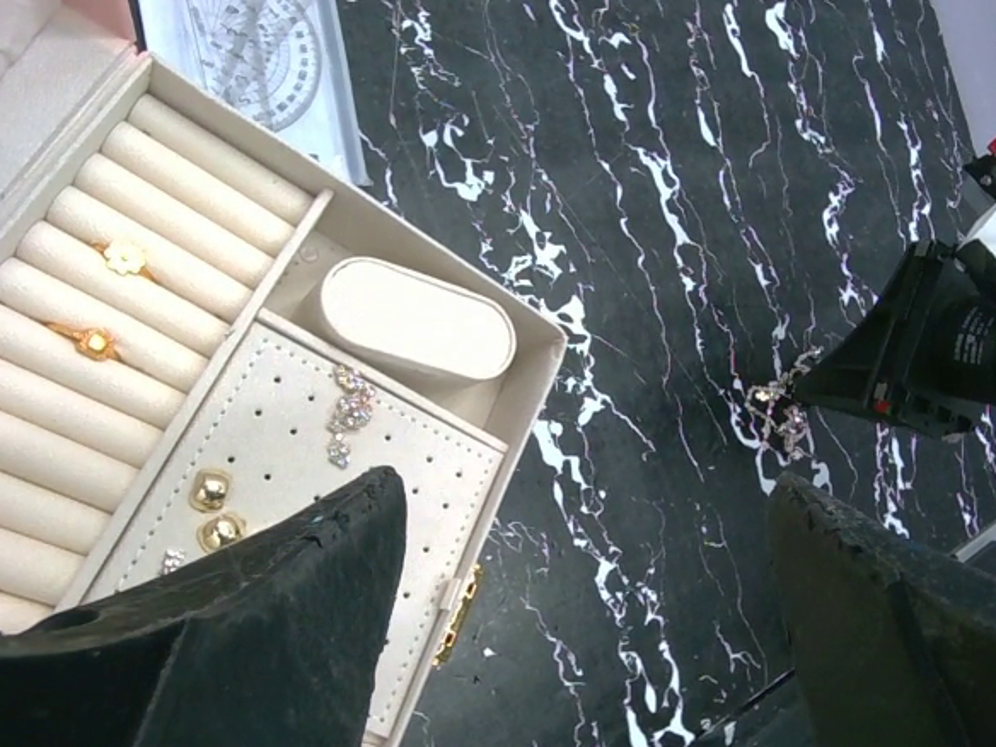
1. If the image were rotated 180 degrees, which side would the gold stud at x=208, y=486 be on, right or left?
right
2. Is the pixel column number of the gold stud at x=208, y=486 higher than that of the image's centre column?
no
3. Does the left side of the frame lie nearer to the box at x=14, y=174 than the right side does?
yes
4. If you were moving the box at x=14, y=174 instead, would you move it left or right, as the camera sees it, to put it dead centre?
right
